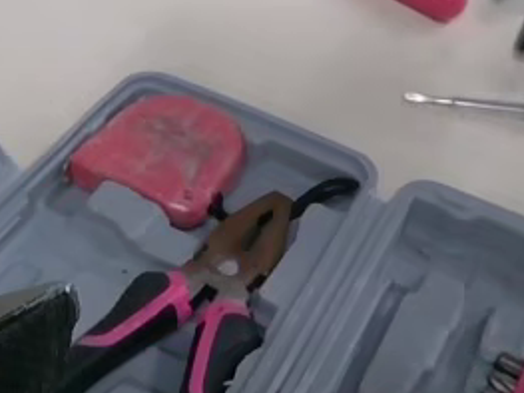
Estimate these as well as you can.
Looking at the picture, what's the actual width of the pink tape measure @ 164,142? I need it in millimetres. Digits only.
59
